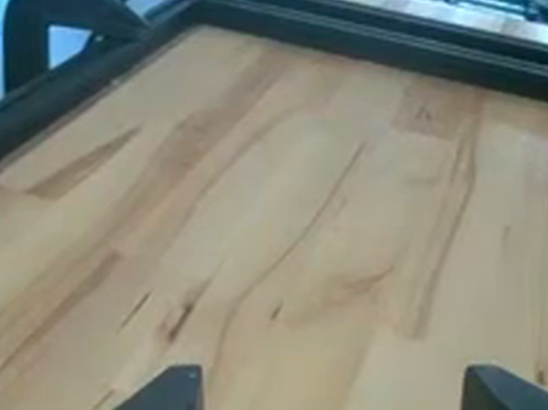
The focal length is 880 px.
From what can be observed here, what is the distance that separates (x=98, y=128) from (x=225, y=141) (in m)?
0.077

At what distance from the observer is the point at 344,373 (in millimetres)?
364

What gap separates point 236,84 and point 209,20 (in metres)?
0.117

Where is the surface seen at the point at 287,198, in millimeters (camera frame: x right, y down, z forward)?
(7, -3, 487)

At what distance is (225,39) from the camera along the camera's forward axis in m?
0.686

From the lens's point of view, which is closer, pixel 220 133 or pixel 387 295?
pixel 387 295

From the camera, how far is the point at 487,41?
0.700 meters

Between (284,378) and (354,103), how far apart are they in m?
0.293

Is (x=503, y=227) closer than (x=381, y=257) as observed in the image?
No

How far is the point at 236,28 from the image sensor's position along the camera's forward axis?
70.7cm

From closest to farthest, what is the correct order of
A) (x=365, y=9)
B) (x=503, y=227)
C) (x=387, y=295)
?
1. (x=387, y=295)
2. (x=503, y=227)
3. (x=365, y=9)

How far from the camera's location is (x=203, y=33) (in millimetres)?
692

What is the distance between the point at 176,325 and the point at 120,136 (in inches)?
7.14

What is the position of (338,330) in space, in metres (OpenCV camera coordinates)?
(0.029, 0.056, 0.389)

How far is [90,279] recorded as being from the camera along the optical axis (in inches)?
15.81

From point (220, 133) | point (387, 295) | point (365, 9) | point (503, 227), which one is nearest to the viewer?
point (387, 295)

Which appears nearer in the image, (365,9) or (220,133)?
(220,133)

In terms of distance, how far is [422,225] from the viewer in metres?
0.476

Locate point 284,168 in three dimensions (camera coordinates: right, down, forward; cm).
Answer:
(0.6, -2.1, 51.5)

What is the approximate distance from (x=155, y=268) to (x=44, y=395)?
97 mm

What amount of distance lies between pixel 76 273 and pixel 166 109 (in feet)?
0.618

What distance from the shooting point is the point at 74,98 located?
1.819 feet

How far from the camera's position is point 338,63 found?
67.2 cm
